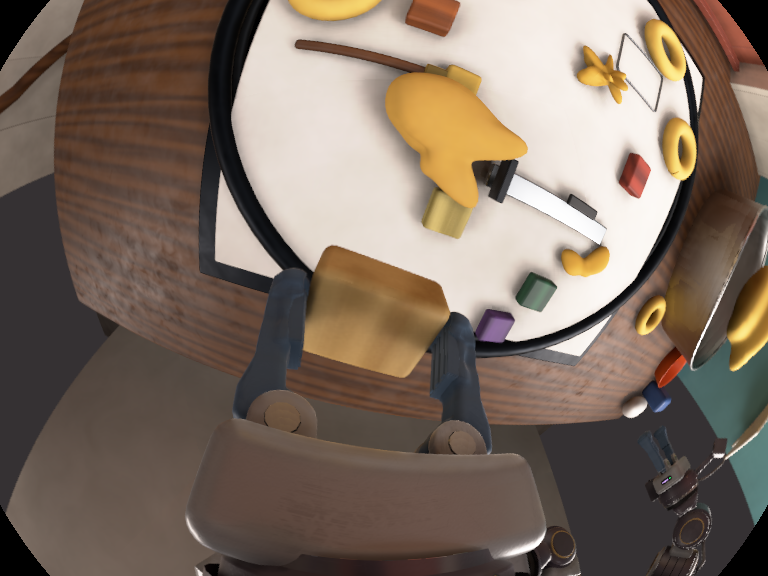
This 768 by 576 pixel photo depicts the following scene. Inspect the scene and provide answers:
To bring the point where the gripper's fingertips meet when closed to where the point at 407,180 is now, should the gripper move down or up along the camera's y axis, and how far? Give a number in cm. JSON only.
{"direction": "up", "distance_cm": 15.2}

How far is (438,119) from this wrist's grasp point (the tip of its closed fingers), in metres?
0.221

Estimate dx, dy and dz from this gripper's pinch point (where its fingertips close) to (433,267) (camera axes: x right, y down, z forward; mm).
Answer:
(79, -42, 274)

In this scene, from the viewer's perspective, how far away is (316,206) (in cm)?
34.6

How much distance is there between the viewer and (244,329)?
50.1 centimetres

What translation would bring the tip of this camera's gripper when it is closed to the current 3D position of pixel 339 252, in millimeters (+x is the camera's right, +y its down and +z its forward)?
(-15, -26, -8)

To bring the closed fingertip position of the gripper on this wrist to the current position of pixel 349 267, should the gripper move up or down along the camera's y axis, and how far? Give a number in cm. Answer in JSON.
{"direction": "up", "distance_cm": 1.9}

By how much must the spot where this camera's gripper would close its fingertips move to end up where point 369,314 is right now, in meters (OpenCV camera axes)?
(-0.002, 0.000, -0.012)

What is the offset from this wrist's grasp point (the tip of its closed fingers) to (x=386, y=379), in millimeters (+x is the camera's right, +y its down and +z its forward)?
(10, 196, 454)

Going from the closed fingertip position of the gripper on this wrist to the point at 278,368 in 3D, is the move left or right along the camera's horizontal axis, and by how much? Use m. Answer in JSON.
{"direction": "left", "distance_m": 0.026}

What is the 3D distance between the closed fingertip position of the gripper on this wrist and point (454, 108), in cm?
23.2

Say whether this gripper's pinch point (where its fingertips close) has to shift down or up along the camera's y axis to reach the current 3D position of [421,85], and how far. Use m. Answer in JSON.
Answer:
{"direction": "up", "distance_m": 0.218}

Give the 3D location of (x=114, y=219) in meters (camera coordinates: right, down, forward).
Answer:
(-0.592, -0.151, 0.354)

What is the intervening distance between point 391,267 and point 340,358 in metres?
0.050

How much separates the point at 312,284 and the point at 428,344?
0.194ft

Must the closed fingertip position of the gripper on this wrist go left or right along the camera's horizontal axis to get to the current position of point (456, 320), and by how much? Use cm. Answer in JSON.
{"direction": "right", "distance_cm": 3.7}

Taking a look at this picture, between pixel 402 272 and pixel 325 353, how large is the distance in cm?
5.3

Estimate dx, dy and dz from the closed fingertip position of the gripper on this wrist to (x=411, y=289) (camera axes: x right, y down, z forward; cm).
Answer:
(1.6, -1.0, -0.9)

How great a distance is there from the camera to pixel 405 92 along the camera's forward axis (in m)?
0.223

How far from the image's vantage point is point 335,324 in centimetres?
11.3
